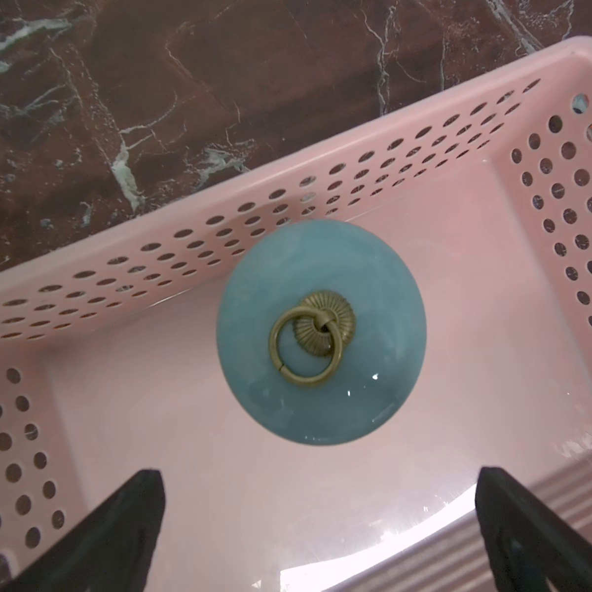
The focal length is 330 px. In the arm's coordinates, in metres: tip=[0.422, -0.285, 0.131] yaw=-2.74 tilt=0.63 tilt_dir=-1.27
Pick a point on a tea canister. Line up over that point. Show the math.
Tea canister: at (320, 331)
Spot straight below the gripper: (314, 455)
Error right in the image: about 0.002 m
Error up in the image: about 0.040 m
Image right, in the arm's axes = (cos(yaw), sin(yaw)) = (cos(-2.74), sin(-2.74)) = (-0.920, -0.391)
Image up, in the arm's axes = (-sin(yaw), cos(yaw)) = (0.391, -0.920)
Move = error right * image right + error up * image up = 0.002 * (-0.920, -0.391) + 0.040 * (0.391, -0.920) = (0.014, -0.038) m
Target = tip + move = (0.422, -0.285) + (0.014, -0.038) = (0.436, -0.323) m
Distance to move = sqrt(0.014^2 + (-0.038)^2) = 0.040 m
Lined up to begin with (within 0.02 m)? 0.040 >= 0.02, so no
